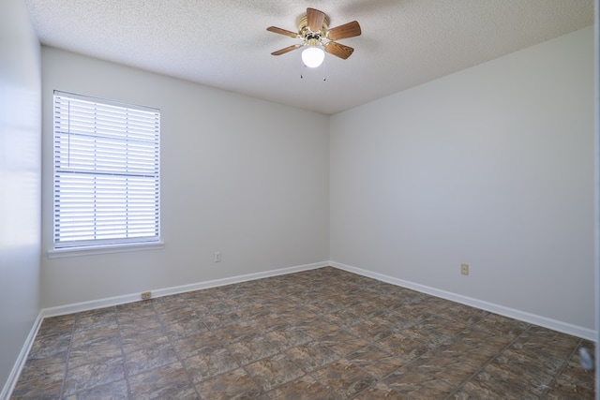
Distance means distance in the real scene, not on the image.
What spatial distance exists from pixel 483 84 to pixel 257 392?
3.44 m

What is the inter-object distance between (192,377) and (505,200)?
122 inches

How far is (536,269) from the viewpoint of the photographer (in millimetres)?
2699

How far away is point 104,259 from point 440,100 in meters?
4.09

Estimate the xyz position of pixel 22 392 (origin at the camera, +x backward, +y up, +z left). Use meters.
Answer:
(-1.75, -1.15, 1.65)

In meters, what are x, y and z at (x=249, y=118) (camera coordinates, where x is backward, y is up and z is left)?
(-4.07, 1.13, 0.69)

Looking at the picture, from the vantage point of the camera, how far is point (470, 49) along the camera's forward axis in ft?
9.08

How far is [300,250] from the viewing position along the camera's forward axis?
4.61 m

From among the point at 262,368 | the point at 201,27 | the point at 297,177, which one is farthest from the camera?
the point at 297,177

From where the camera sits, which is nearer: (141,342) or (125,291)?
(141,342)

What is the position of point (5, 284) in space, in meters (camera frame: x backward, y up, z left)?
(-1.65, -0.47, 1.65)

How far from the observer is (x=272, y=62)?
10.0 feet

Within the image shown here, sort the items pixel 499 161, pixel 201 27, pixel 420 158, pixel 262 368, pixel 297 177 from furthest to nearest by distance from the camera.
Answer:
pixel 297 177 > pixel 420 158 > pixel 499 161 > pixel 201 27 > pixel 262 368

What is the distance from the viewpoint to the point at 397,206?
390 centimetres

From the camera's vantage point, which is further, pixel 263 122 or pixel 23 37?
pixel 263 122

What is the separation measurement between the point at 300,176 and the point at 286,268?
1425mm

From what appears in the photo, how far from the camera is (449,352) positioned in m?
2.21

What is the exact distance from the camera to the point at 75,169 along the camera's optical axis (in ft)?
9.54

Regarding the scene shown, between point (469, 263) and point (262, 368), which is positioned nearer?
point (262, 368)

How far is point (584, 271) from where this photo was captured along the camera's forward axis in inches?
95.8

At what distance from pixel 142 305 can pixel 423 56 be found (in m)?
3.85

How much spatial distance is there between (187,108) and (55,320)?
2.55m

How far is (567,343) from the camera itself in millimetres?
2334
